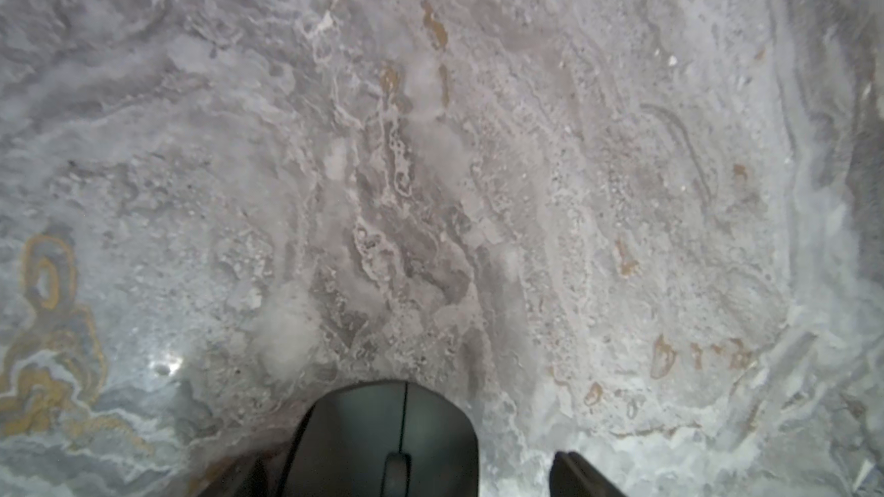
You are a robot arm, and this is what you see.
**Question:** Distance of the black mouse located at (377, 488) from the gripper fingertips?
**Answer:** ~0.4 inches.

